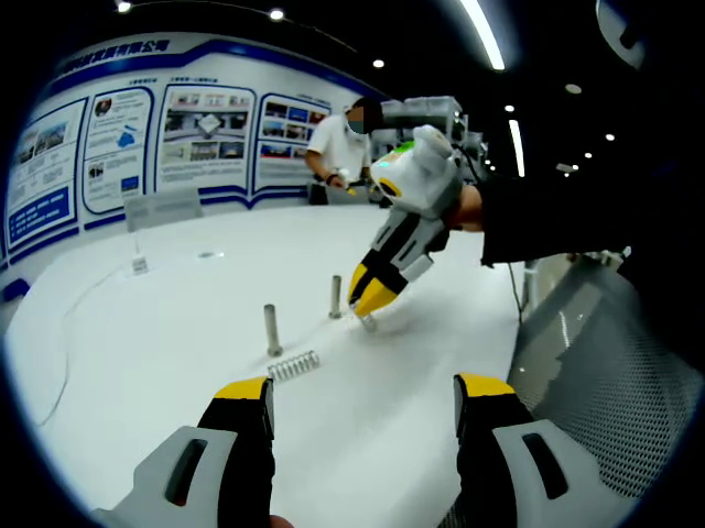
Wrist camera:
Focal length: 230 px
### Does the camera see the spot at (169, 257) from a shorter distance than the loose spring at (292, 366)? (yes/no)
no

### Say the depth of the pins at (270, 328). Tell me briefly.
In camera coordinates, the pins at (270, 328) has a depth of 21.4 cm.

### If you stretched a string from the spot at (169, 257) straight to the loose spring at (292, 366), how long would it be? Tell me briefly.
distance from the spot at (169, 257) to the loose spring at (292, 366) is roughly 46.3 cm

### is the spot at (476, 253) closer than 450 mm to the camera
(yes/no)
no

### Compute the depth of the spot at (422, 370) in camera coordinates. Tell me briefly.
The estimated depth of the spot at (422, 370) from the camera is 23.0 cm.

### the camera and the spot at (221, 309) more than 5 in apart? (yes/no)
yes

